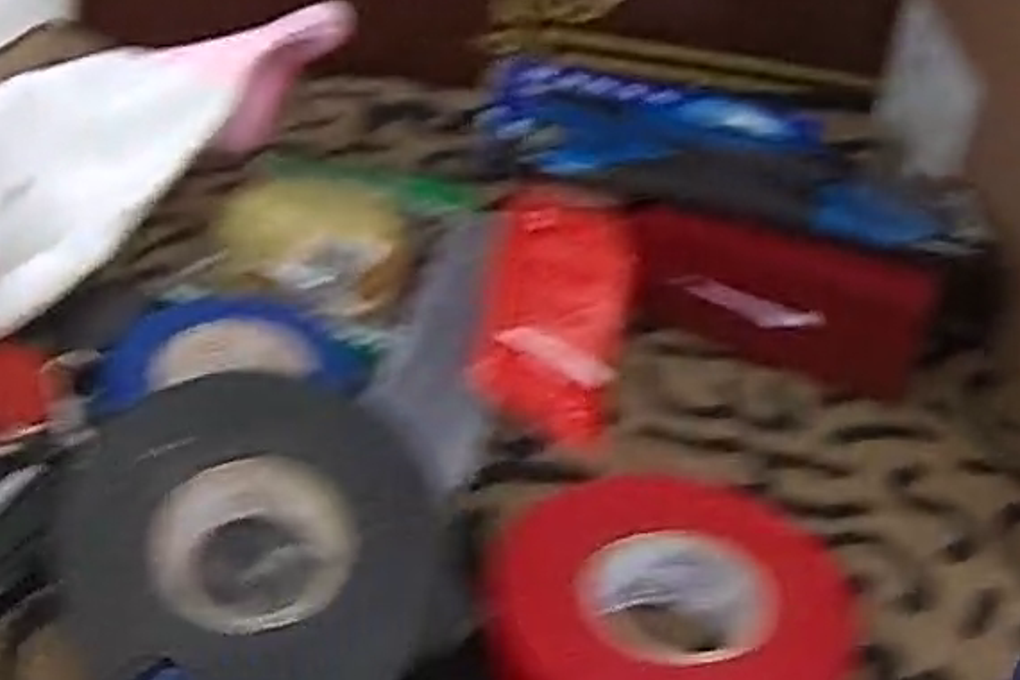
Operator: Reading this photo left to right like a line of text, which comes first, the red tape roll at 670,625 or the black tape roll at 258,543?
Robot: the black tape roll
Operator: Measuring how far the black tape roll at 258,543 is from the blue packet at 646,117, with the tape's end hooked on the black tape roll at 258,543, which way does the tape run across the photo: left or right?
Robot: right
